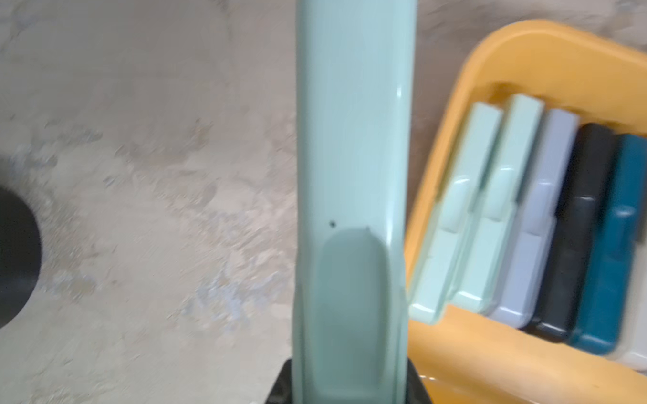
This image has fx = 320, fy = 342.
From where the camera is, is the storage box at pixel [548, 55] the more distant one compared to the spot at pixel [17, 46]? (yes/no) no
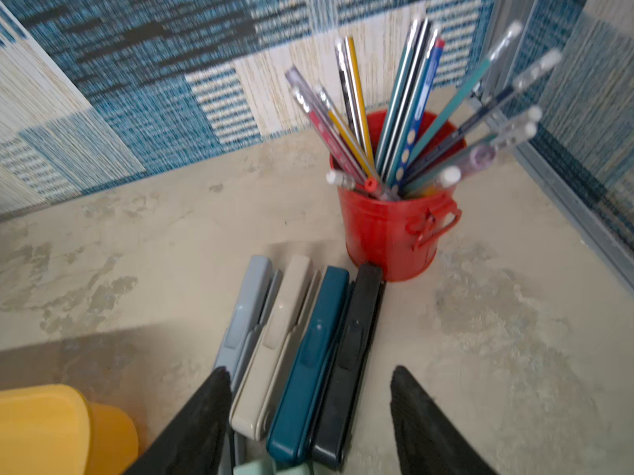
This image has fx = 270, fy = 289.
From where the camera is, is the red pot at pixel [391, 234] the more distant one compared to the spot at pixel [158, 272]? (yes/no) no
